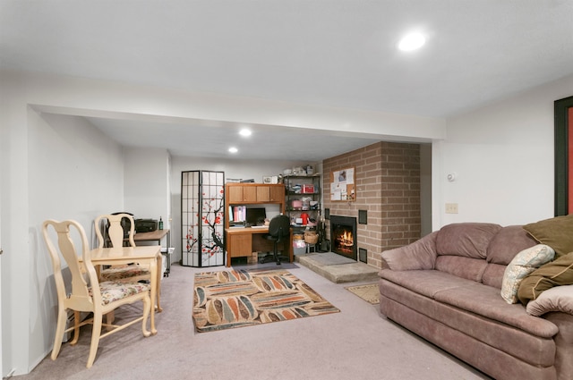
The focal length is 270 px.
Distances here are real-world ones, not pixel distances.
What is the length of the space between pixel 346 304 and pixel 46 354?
9.53 ft

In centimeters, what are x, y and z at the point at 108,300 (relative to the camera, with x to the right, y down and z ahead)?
(-147, 92, 227)

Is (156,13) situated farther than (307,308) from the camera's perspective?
No

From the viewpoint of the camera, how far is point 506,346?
178 cm

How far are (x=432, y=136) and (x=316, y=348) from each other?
9.17ft

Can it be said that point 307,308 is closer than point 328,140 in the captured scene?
Yes

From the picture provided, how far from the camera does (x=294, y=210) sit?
20.8ft

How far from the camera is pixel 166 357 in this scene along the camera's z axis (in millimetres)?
2250

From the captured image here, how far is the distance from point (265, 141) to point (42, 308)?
324cm

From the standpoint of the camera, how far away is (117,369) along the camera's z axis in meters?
2.08

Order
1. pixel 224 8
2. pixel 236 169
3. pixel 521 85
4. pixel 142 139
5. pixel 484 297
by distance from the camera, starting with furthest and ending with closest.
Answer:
pixel 236 169 → pixel 142 139 → pixel 521 85 → pixel 484 297 → pixel 224 8

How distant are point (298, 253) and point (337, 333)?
132 inches

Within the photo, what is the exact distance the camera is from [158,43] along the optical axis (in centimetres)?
173

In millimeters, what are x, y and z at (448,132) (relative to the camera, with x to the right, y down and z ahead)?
(2051, -723, 3461)

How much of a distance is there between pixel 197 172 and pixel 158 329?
3187 mm

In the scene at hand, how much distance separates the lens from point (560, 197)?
2.33 meters

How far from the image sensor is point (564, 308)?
1598 mm

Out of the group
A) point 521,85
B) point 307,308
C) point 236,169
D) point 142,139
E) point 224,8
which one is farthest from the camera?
point 236,169

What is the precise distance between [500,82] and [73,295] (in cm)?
404

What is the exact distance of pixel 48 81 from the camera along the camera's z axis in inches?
83.7

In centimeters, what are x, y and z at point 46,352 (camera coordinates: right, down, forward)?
(-198, 134, 225)

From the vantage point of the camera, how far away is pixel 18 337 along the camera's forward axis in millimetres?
2010

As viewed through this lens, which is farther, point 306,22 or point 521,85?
point 521,85
